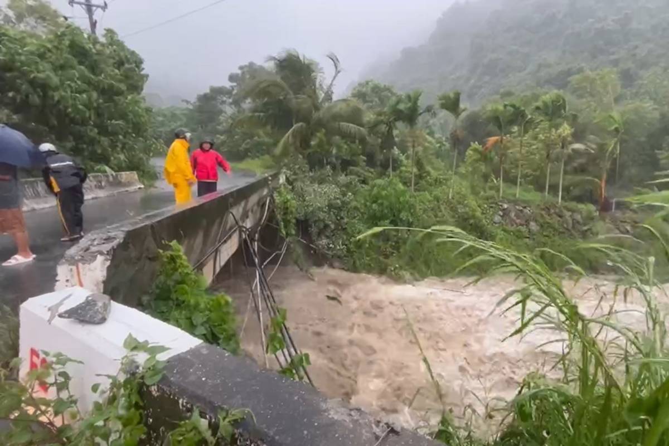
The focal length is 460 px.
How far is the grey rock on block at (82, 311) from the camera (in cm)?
177.8
